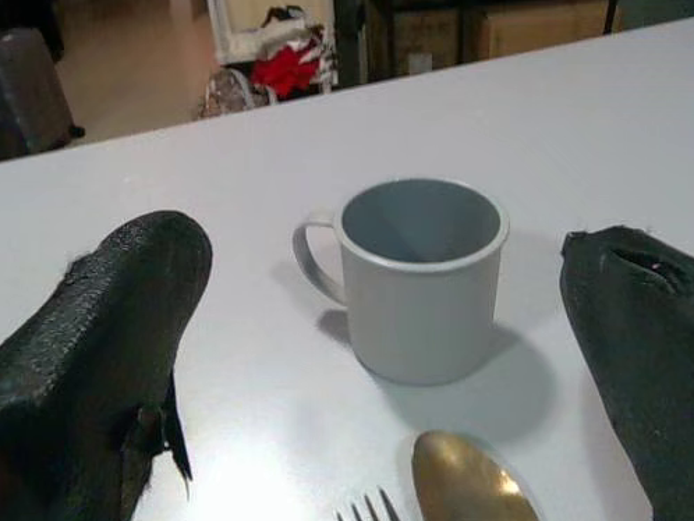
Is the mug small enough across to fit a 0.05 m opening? No.
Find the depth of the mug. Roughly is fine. 0.32 m.
